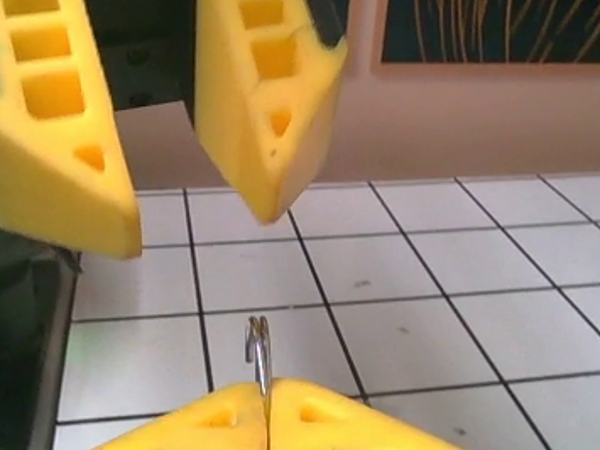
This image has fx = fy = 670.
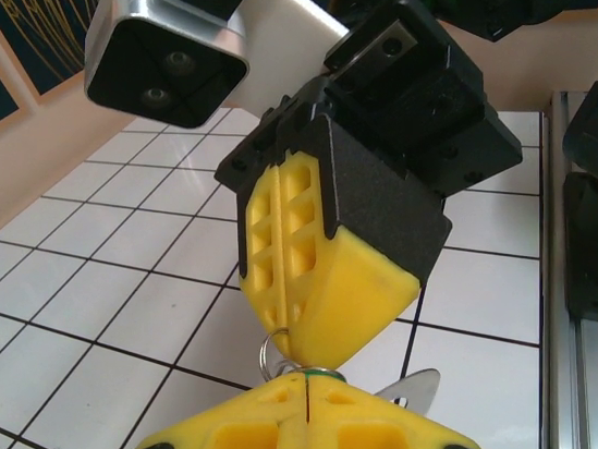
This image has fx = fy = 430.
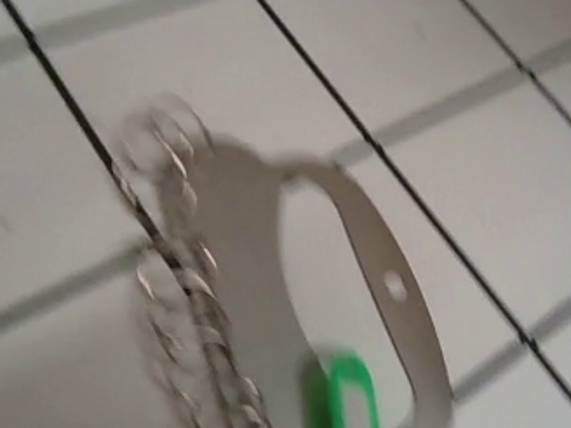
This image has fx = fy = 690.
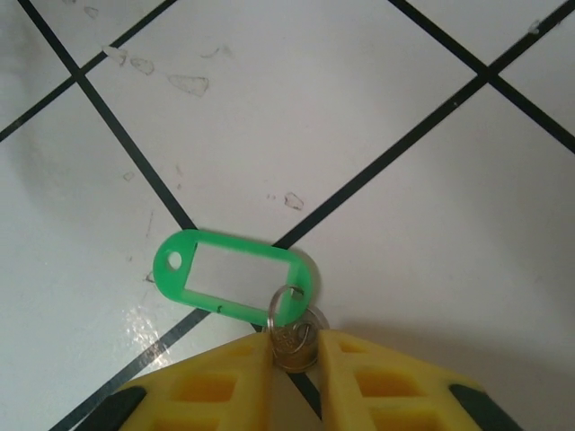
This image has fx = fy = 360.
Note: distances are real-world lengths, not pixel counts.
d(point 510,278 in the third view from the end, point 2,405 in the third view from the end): 486 millimeters
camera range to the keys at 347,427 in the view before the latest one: 215 millimeters
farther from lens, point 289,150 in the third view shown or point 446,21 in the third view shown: Point 446,21 in the third view shown
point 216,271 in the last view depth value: 106 millimeters
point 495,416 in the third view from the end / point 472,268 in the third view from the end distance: 147 millimeters
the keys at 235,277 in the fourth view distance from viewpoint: 104 millimeters
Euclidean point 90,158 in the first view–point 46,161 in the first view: 8 millimeters
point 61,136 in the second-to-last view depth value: 254 millimeters
